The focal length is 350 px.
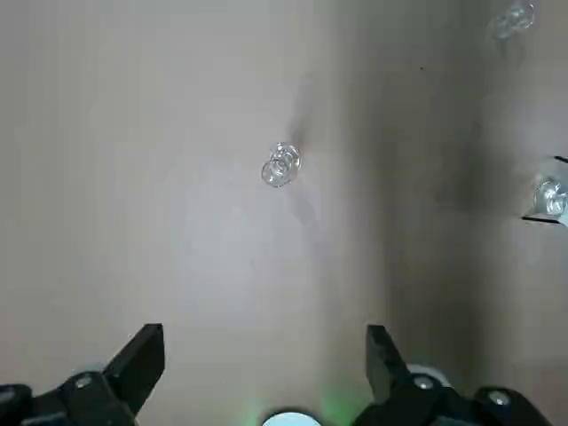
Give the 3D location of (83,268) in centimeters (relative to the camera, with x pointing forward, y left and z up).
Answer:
(65.6, 38.7, -9.7)

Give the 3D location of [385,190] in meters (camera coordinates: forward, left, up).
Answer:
(0.609, -0.177, 0.049)

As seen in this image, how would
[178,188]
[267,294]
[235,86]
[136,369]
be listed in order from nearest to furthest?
[136,369]
[235,86]
[178,188]
[267,294]

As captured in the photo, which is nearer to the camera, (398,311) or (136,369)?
(136,369)

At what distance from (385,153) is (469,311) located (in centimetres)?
34.6

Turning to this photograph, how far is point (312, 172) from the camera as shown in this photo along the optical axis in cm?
60.6

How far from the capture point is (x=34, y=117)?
1.953 feet

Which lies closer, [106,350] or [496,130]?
[496,130]

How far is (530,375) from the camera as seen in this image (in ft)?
2.231

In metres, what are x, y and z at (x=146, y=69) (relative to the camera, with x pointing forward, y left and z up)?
(0.574, 0.233, 0.249)

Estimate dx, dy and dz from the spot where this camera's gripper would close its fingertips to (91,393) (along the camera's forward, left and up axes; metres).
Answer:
(-0.064, 0.044, 0.003)

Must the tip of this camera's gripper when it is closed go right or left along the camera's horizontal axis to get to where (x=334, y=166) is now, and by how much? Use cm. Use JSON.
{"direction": "right", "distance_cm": 9.3}

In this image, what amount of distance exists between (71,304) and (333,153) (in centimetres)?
58.3

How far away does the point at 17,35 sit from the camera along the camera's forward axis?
0.567 meters

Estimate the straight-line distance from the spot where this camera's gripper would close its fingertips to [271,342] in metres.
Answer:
0.560

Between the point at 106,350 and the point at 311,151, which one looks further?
the point at 106,350

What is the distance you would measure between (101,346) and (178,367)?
0.162 meters

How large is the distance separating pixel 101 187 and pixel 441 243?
0.627 meters

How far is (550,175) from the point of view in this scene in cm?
59.5

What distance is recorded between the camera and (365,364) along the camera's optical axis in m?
0.686

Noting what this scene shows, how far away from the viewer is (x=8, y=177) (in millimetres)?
619

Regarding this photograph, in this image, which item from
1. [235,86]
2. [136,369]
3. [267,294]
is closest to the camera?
[136,369]

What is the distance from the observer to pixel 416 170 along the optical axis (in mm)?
600

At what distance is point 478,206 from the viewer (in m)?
0.610

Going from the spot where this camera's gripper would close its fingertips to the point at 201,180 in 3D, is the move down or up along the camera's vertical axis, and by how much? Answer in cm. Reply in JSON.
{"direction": "up", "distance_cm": 11.7}

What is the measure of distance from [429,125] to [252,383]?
600 millimetres

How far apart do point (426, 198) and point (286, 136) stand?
0.271m
